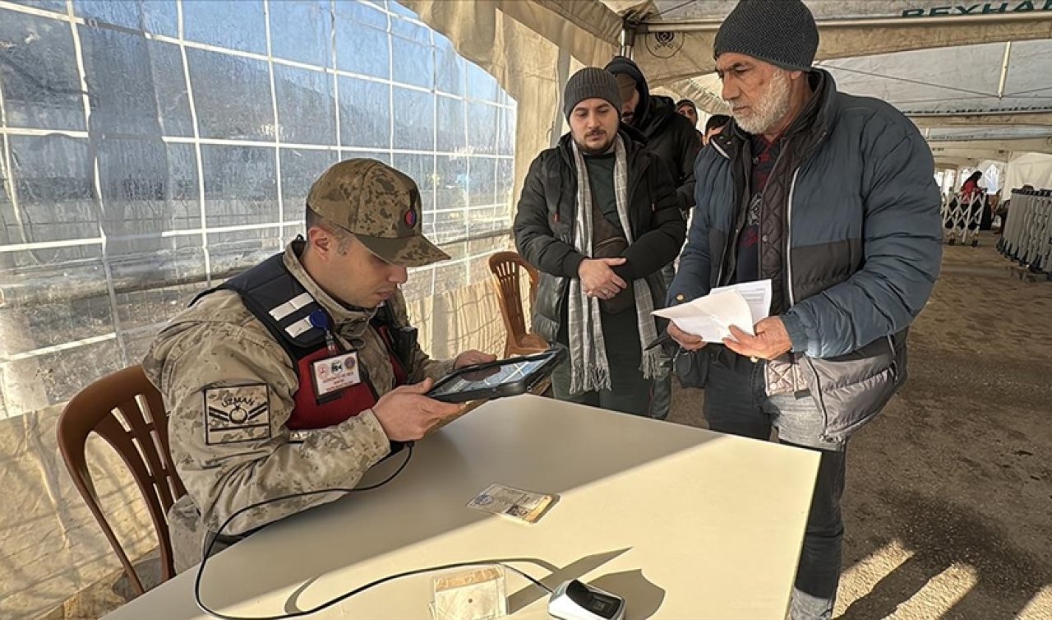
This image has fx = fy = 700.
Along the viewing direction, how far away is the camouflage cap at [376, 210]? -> about 119.2 cm
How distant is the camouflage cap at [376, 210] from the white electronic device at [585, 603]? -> about 70.3 cm
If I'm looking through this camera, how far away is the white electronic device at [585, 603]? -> about 86.0 cm
